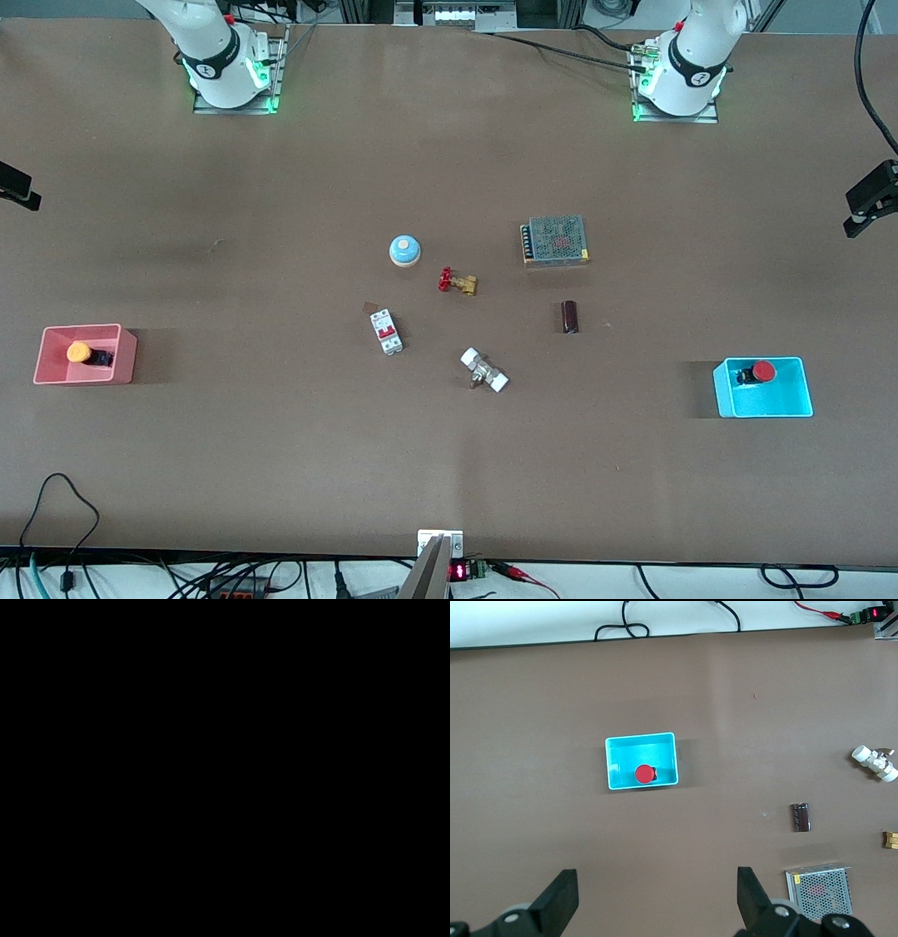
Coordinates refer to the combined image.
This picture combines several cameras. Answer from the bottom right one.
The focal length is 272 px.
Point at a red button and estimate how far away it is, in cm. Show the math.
Pixel: (644, 773)
Endpoints: (635, 774), (655, 774)
Size in pixels = 655 - 635 = 20 px
True size ~ 4.2 cm
Depth = focal length * true size / size in pixels = 272 * 4.2 / 20 = 57.1 cm
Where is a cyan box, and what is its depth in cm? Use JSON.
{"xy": [618, 764], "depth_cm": 62.8}
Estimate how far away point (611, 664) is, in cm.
64.1
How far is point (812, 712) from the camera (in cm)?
62.9
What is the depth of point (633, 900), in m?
0.61
